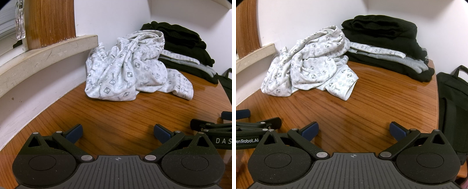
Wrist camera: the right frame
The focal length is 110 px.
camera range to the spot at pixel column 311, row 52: 19.2 cm
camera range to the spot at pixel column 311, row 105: 18.6 cm
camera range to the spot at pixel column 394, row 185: 3.4 cm
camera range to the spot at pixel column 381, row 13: 45.4 cm
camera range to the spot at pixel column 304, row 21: 26.7 cm
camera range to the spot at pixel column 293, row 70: 18.6 cm
